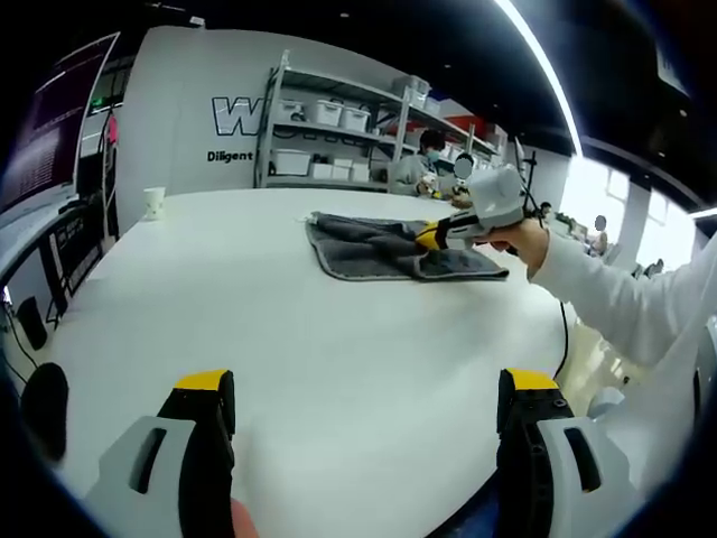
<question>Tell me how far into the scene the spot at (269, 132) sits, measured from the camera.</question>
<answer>170.4 centimetres</answer>
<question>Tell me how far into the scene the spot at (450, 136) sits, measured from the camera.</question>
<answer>341.9 centimetres</answer>
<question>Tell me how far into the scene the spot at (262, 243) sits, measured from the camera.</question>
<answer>39.9 centimetres</answer>
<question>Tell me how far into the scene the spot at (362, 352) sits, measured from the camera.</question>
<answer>20.4 centimetres</answer>
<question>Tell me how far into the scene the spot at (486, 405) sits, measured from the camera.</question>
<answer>15.6 centimetres</answer>
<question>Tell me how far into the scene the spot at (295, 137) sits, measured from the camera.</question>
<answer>239.1 centimetres</answer>
